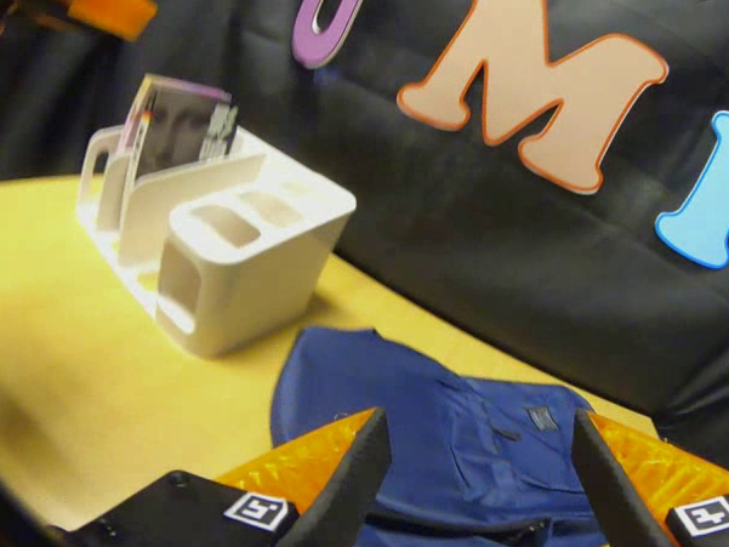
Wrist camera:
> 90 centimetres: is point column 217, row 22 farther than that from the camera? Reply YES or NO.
NO
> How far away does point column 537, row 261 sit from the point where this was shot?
57.5 centimetres
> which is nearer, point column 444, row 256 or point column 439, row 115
point column 439, row 115
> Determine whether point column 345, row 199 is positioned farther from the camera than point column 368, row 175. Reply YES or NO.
NO
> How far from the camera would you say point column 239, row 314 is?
37.9 centimetres
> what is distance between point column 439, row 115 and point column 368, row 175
16.9 centimetres
